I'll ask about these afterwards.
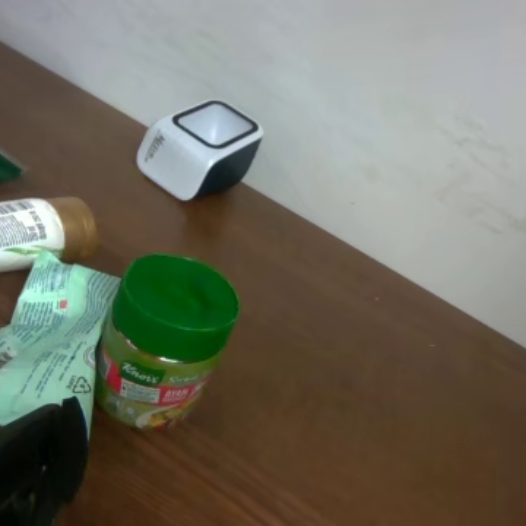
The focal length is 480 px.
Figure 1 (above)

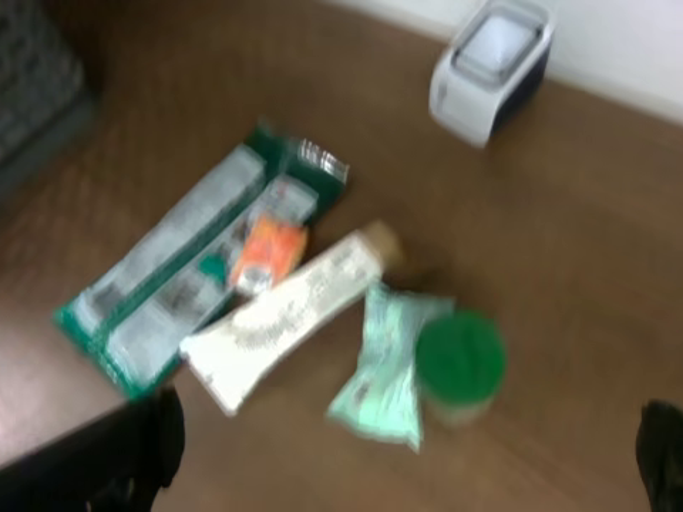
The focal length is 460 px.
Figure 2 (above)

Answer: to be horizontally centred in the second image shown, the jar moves left.
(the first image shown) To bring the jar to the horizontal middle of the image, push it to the right.
